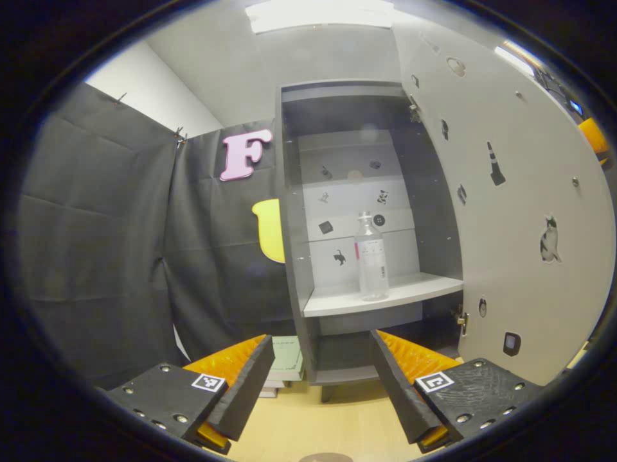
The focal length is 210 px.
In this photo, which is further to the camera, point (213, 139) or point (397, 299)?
point (213, 139)

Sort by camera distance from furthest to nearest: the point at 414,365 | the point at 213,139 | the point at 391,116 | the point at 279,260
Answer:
1. the point at 213,139
2. the point at 279,260
3. the point at 391,116
4. the point at 414,365

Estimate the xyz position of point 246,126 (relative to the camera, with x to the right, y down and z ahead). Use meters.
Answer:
(-0.400, -0.748, 1.095)

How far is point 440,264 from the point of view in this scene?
18.86 inches

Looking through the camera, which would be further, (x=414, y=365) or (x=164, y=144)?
(x=164, y=144)

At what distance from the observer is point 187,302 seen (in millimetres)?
861

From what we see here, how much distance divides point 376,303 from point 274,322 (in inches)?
25.08

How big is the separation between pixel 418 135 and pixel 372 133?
29.2 centimetres

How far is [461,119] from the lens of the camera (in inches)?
9.81

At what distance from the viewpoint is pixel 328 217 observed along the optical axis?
692 millimetres

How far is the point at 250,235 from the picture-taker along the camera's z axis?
0.91 meters

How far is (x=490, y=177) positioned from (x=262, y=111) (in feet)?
9.03

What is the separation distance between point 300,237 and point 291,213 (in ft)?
0.34

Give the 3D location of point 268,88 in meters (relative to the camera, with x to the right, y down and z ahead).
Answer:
(-0.489, -1.866, 1.789)

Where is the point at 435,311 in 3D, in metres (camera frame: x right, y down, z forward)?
(0.377, 0.276, 0.486)

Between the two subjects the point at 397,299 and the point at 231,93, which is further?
the point at 231,93

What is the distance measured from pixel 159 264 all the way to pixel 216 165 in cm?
68.2

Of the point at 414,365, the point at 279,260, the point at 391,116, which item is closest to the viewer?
the point at 414,365

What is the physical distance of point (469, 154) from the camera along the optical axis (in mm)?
267

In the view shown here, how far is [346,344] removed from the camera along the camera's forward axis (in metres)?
0.52

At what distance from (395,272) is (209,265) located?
0.81m

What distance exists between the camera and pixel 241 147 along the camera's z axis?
3.416 feet

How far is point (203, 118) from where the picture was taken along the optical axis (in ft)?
6.03
